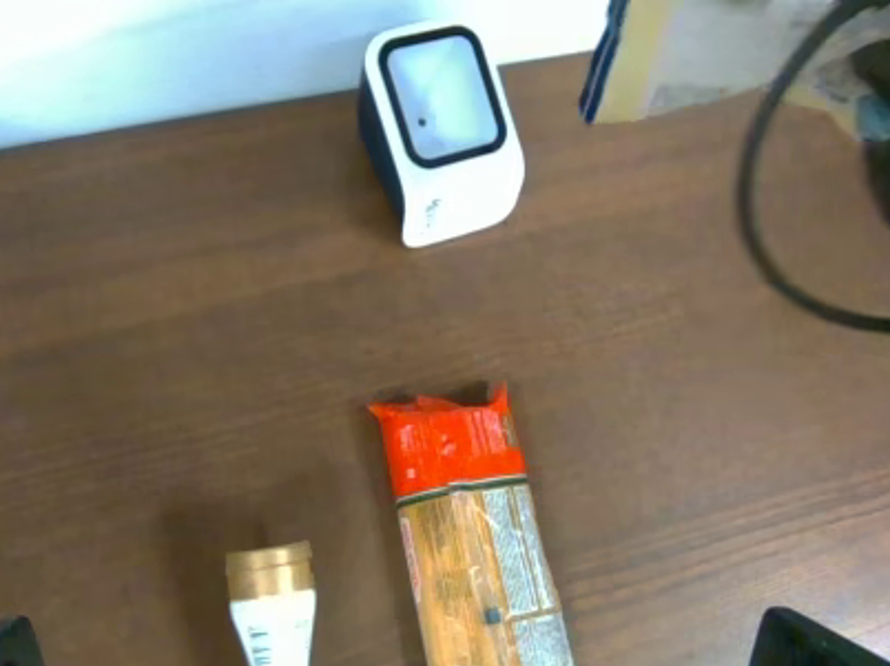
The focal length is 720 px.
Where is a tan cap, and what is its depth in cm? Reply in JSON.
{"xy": [271, 571], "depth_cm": 38.9}
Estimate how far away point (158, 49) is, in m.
0.461
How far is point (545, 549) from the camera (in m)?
0.471
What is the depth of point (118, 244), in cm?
48.7
